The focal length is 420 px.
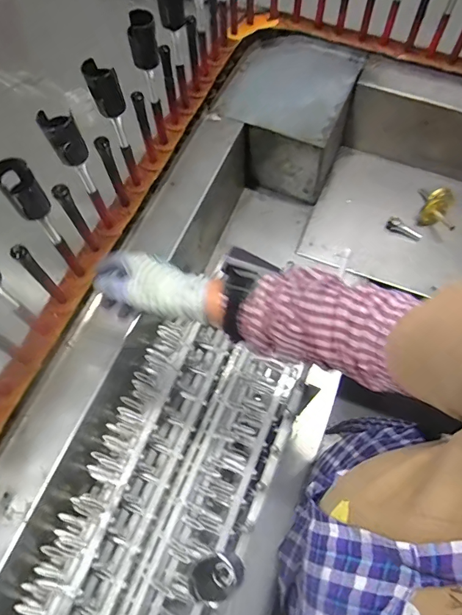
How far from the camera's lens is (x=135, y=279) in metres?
0.48

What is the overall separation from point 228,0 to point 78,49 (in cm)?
52.2

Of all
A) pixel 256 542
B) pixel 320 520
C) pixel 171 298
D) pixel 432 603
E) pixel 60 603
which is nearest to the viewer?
pixel 432 603

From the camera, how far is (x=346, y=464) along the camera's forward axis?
0.54 m

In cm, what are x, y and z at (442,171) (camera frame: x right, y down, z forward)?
(53.5, -34.4, 103.4)

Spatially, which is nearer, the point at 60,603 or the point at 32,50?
the point at 60,603

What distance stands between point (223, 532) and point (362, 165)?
0.84m

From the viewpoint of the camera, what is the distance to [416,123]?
941mm

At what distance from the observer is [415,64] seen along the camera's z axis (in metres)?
0.89

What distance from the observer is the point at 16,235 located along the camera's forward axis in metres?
1.04

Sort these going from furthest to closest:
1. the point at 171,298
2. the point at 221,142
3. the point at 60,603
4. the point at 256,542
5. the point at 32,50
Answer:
the point at 32,50, the point at 221,142, the point at 256,542, the point at 60,603, the point at 171,298

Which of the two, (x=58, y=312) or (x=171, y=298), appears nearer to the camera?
(x=171, y=298)

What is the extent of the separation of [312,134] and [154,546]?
783 mm

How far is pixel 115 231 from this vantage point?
28.62 inches

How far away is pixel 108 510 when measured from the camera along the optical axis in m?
0.59

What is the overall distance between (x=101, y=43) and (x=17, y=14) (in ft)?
0.70

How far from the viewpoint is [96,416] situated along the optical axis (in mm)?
684

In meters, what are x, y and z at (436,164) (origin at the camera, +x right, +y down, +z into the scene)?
(0.515, -0.358, 1.026)

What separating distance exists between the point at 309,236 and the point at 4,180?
2.039ft

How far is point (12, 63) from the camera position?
47.05 inches

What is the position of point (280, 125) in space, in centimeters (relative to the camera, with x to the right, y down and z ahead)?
(10.0, -36.4, 83.6)

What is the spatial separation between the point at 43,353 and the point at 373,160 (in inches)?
33.63

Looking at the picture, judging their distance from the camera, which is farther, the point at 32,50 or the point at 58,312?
the point at 32,50
